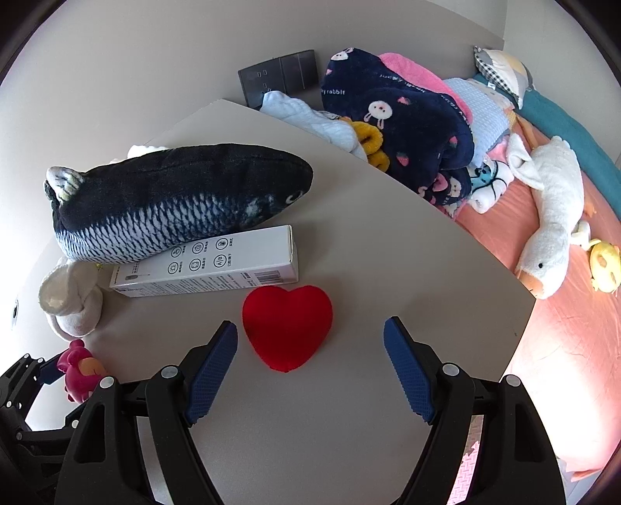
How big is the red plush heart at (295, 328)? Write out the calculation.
Actual size ≈ 4.4 cm
Edges: (245, 329), (329, 328)
Size in the image = sqrt((329 - 245)^2 + (329 - 328)^2) = 84 px
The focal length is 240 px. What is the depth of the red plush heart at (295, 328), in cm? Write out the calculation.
Distance = focal length * actual size / size in the image = 240 * 4.4 / 84 = 12.6 cm
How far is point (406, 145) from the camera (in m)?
0.30
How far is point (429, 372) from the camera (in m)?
0.07
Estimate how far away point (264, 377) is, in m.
0.12
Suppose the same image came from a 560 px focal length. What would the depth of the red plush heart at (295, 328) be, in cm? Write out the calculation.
Distance = focal length * actual size / size in the image = 560 * 4.4 / 84 = 29.3 cm
